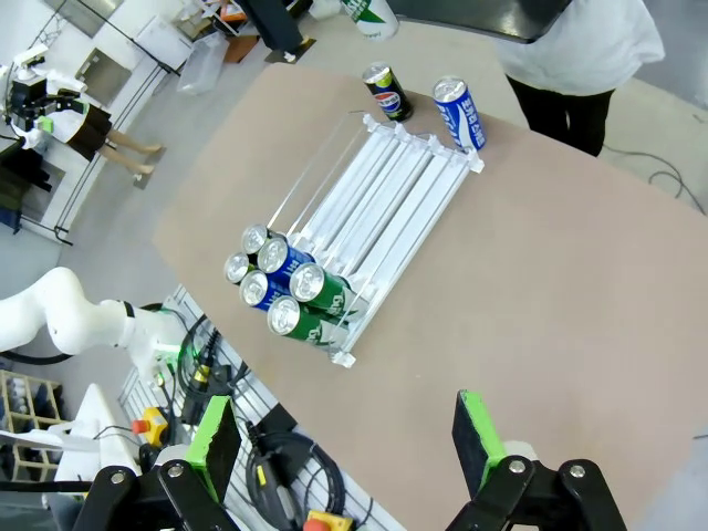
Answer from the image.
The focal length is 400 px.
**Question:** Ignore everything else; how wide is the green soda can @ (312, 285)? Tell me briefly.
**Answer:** About 4.9 cm, judging by the image.

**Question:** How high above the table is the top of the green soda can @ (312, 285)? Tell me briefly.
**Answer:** It reaches 14.2 cm.

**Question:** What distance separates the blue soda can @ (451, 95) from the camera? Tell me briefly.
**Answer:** The camera is 50.7 cm from the blue soda can @ (451, 95).

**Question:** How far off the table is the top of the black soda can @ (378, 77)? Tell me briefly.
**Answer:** It reaches 11.5 cm.

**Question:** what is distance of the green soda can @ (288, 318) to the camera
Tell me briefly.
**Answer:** Roughly 50.3 cm.

